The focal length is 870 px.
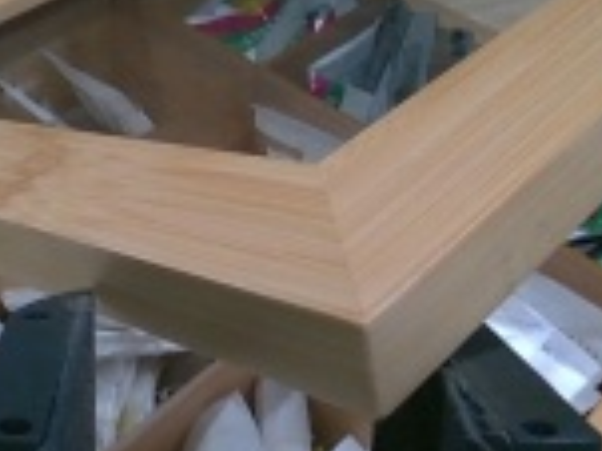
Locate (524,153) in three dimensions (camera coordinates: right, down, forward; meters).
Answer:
(0.023, -0.007, 0.098)

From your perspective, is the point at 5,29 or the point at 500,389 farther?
the point at 5,29

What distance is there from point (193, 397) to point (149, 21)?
0.522ft

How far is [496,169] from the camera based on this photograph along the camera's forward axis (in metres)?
0.096

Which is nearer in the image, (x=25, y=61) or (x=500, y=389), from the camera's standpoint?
(x=500, y=389)

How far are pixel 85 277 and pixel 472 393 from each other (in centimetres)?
5.1

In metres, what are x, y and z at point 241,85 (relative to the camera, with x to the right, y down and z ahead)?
(-0.020, -0.044, 0.282)

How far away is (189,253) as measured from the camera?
9.3 centimetres

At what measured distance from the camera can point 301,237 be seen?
0.299 feet

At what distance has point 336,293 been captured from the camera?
8.3 centimetres

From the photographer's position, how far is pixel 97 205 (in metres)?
0.111

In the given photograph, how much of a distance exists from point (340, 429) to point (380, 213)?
5.36 inches

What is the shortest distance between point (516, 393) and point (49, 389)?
0.142ft

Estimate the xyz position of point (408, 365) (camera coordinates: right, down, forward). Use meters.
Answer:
(0.010, 0.014, 0.085)

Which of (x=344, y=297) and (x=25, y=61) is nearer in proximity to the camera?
(x=344, y=297)

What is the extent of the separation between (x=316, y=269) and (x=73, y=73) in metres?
0.232

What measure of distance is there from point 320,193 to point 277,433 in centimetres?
12.3

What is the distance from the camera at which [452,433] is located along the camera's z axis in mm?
84

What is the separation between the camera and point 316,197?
9.6 centimetres

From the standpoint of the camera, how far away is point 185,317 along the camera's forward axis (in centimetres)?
9.5

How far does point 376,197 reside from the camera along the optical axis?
9.5 centimetres
